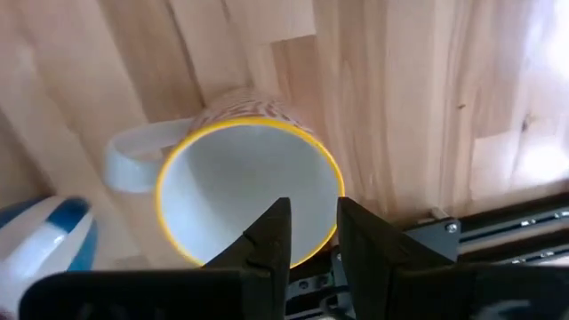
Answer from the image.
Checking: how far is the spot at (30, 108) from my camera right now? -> approximately 19.4 cm
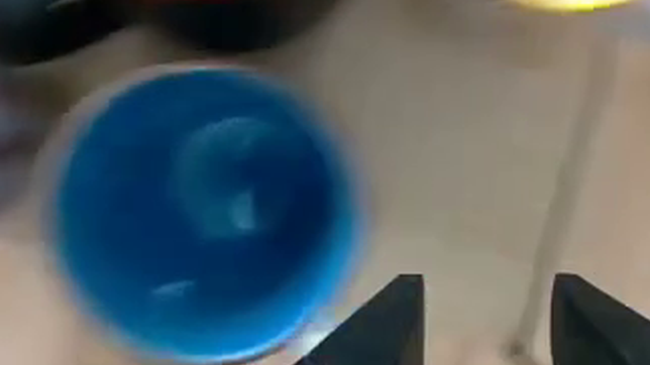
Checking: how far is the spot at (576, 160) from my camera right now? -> approximately 33.4 cm
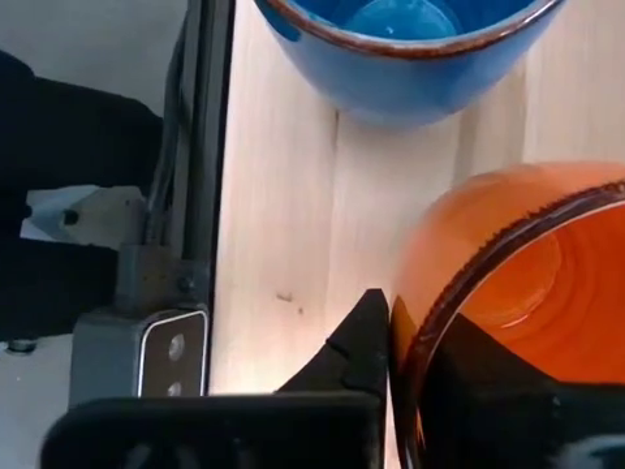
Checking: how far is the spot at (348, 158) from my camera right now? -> approximately 18.9 cm
